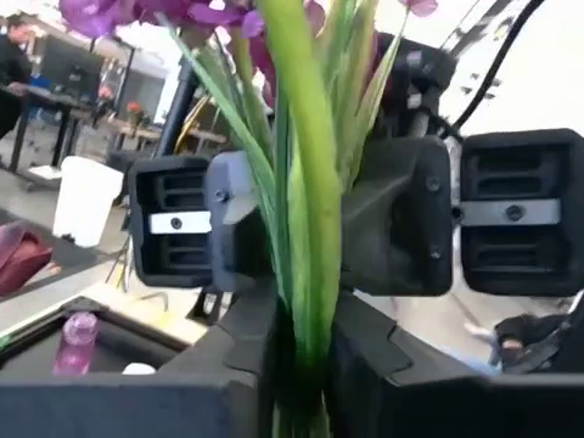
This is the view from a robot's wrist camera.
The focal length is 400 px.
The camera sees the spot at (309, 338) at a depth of 3.4 inches.
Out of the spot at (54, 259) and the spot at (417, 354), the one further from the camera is the spot at (54, 259).
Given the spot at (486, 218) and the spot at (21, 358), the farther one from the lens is the spot at (21, 358).
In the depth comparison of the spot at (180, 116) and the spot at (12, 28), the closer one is the spot at (180, 116).
